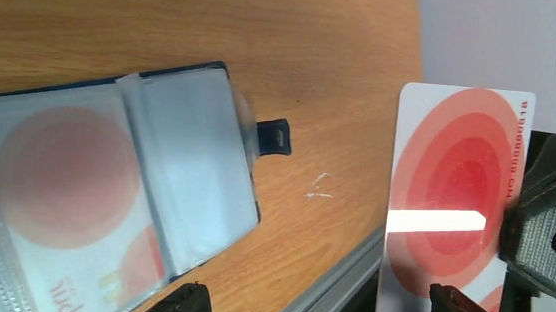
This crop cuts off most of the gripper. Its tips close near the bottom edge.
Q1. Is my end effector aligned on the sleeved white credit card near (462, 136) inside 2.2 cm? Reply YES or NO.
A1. NO

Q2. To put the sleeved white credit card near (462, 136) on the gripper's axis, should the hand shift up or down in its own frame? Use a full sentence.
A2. To aim directly at the sleeved white credit card near (462, 136), the end effector must shift, in its own frame, up.

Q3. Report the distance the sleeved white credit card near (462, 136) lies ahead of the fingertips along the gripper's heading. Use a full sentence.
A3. The along-axis distance from the fingertips to the sleeved white credit card near (462, 136) works out to 1.7 cm.

